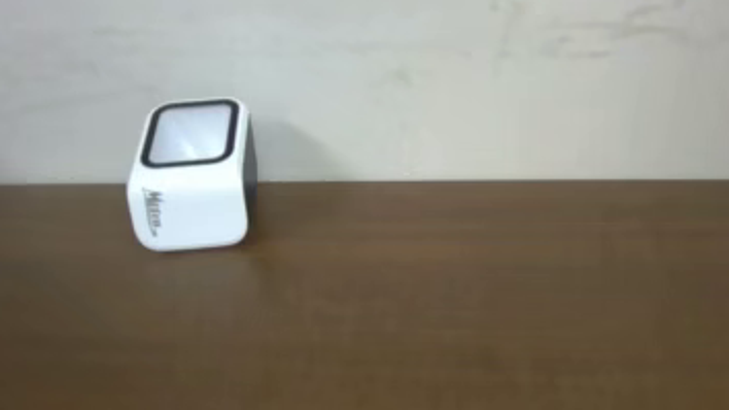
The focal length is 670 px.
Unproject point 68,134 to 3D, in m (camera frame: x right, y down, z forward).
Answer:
(-0.289, -0.068, 0.687)

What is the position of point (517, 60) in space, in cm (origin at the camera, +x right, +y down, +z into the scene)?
(13.2, -12.3, 57.1)

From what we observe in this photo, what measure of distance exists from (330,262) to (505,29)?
24.4 centimetres

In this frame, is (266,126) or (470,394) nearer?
(470,394)

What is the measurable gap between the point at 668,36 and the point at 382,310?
12.97 inches

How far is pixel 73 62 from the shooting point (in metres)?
0.652

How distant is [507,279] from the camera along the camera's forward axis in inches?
18.34

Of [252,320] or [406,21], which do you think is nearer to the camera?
[252,320]

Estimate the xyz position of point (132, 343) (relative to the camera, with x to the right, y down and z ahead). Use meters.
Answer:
(-0.149, 0.090, 0.438)

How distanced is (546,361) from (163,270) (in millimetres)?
299

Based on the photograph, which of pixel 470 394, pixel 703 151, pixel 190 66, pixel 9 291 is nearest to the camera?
pixel 470 394

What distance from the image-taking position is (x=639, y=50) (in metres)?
0.548

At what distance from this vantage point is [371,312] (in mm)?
444

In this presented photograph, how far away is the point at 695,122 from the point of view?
0.564m

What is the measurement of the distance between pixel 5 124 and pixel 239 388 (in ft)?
1.505

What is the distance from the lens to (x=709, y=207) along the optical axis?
0.537 metres

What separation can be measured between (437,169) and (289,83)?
156mm

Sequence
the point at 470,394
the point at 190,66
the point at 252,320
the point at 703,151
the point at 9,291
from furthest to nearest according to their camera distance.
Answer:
the point at 190,66
the point at 703,151
the point at 9,291
the point at 252,320
the point at 470,394

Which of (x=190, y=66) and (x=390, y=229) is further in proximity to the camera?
(x=190, y=66)

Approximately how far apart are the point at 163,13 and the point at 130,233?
0.196m

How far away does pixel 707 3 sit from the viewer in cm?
52.2

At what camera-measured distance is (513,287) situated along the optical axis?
0.454 metres

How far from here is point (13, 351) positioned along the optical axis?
0.442m
